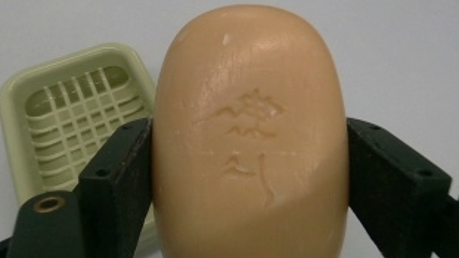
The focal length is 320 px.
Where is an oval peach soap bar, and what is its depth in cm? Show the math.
Position in the image: (250, 137)
Opposite edges: (152, 152), (346, 152)
Apparent span = 346 − 152 = 194 px
Physical span ≈ 5.1 cm
Distance from the camera = focal length × physical span / apparent span = 320 × 5.1 / 194 = 8.4 cm
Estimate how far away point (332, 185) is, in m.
0.079
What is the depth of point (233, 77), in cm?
8.0
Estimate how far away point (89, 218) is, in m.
0.068
